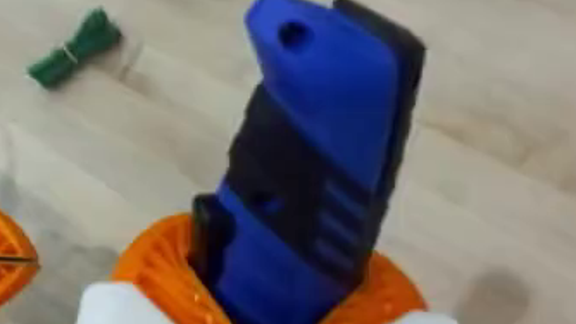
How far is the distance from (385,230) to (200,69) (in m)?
0.234

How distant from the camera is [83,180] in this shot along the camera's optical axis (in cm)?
59.5

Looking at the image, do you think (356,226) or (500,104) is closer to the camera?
(356,226)

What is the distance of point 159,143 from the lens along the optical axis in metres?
0.588

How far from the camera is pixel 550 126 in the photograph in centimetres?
51.6

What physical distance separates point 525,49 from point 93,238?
16.17 inches

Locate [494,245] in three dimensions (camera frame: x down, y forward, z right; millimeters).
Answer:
(65, 496, 159)

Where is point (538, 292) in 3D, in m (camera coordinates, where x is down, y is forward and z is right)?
(0.098, 0.478, 0.187)

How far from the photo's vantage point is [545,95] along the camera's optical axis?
0.525 m

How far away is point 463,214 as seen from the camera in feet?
1.668

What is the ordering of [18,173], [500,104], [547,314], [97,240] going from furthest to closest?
[18,173] → [97,240] → [500,104] → [547,314]

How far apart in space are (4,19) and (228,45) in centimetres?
26.6

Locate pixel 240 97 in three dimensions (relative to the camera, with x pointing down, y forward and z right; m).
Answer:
(-0.059, 0.584, -0.044)

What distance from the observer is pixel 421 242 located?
508 mm

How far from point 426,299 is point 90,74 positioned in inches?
15.30

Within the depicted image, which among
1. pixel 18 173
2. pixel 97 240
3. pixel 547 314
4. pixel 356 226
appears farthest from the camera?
pixel 18 173

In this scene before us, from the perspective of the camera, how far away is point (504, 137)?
0.521 metres

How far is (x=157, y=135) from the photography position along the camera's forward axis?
59.2 centimetres

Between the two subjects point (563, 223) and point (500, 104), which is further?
point (500, 104)

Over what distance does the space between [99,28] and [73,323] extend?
0.286 metres

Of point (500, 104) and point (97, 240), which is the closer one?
point (500, 104)

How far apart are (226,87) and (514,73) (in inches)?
9.83

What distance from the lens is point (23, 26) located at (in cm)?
67.0
